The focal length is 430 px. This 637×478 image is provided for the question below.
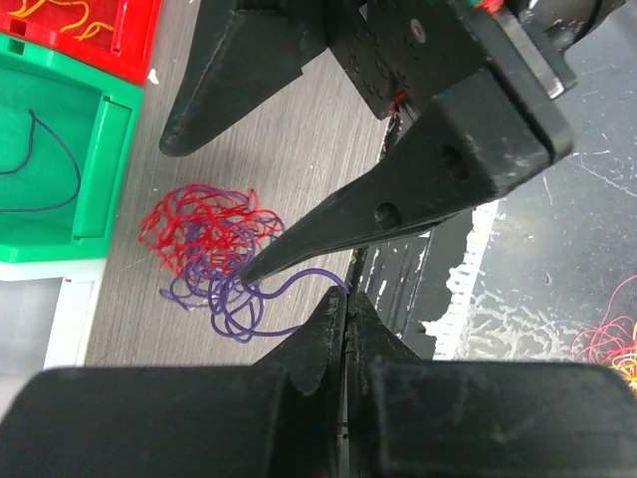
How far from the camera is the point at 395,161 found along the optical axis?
0.333 feet

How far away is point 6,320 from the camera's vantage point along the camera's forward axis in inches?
13.09

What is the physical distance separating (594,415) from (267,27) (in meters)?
0.140

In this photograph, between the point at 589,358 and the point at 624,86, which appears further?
the point at 589,358

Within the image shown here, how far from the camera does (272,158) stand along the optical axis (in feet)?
1.186

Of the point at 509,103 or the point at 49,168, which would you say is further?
the point at 49,168

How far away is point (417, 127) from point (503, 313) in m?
0.422

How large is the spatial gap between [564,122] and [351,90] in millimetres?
310

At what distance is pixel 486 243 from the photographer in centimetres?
43.1

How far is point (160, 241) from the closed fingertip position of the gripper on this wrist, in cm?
24.1

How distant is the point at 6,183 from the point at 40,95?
66 mm

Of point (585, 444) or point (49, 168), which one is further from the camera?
point (49, 168)

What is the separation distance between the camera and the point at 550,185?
43.9cm

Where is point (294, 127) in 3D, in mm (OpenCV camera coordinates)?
(-19, -92, 361)

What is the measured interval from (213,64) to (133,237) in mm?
239

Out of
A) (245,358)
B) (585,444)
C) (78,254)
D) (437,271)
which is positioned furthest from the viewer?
(437,271)

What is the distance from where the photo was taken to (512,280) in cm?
44.9

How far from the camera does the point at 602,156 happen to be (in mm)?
450

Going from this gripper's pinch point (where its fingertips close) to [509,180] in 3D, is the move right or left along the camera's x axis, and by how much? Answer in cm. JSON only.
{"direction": "right", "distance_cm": 2.6}

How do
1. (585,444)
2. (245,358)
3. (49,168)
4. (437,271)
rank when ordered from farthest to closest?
(437,271)
(245,358)
(49,168)
(585,444)

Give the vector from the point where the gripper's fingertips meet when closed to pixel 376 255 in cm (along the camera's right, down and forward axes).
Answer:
(4.7, -0.3, 25.5)

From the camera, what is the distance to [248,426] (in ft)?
0.109

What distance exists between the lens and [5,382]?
32.9 cm

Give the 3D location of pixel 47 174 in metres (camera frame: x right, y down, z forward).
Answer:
(-0.192, -0.046, 0.319)

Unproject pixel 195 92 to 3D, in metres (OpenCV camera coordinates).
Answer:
(-0.041, -0.050, 0.149)

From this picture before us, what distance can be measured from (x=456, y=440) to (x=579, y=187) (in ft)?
1.668

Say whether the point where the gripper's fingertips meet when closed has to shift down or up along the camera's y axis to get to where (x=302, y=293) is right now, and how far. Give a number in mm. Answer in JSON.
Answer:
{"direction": "down", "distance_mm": 30}
